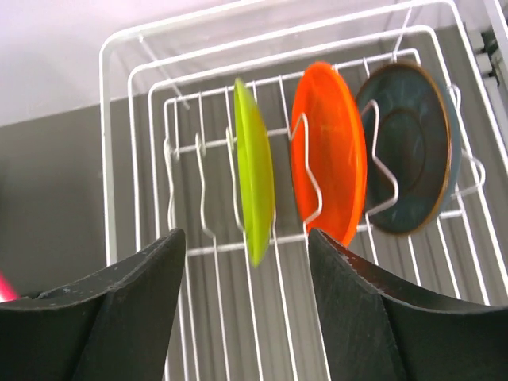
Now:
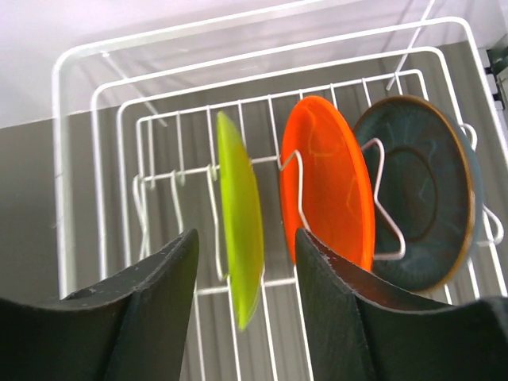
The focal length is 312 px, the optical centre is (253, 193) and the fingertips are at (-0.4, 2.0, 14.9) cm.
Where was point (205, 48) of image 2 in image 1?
[223, 34]
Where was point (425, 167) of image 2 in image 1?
[417, 125]
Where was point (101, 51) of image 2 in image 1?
[139, 35]
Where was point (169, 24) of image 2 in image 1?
[192, 11]
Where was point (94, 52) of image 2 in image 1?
[131, 38]
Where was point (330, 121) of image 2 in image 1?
[333, 87]
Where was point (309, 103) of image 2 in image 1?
[314, 71]
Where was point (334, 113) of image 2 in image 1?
[337, 78]
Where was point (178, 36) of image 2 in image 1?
[199, 23]
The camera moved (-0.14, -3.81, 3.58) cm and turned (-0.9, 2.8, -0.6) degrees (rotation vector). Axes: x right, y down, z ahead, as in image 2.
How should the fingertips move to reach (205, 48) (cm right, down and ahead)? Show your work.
Same point in image 1: (223, 34)
Lens distortion: small
Without the rotation = (223, 34) rotated by (0.9, -2.8, 0.6) degrees = (209, 26)
Parallax in y = 26 - 48 = -22 px
Pixels from centre = 26 - 193 = -167 px
Depth = (focal length * move down - pixels from centre * move ahead) / parallax = (312 * (-3.81) - (-167) * 3.58) / (-22) = (-1188.72 - (-597.86)) / (-22) = -590.86 / (-22) = 26.9 cm
Right of the camera = (x - centre x) * depth / focal length = (205 - 253) * 26.9 / 312 = -4.1 cm
Down from the camera = (y - centre y) * depth / focal length = (48 - 193) * 26.9 / 312 = -12.5 cm
Offset = (right, down, depth) - fingertips = (-4.1, -12.5, 26.9) - (-0.4, 2.0, 14.9) = (-3.7, -14.5, 12.0) cm
Between the fingers? no
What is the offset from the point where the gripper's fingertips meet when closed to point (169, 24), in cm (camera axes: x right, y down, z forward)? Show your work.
Same point in image 1: (192, 11)
Lens distortion: small
Without the rotation = (192, 11) rotated by (0.9, -2.8, 0.6) degrees = (177, 2)
Parallax in y = 2 - 24 = -22 px
Pixels from centre = 2 - 193 = -191 px
Depth = (focal length * move down - pixels from centre * move ahead) / parallax = (312 * (-3.81) - (-191) * 3.58) / (-22) = (-1188.72 - (-683.78)) / (-22) = -504.94 / (-22) = 23.0 cm
Right of the camera ≈ -6.3 cm
Down from the camera ≈ -12.6 cm
Offset = (right, down, depth) - fingertips = (-6.3, -12.6, 23.0) - (-0.4, 2.0, 14.9) = (-5.9, -14.6, 8.1) cm
Between the fingers? no
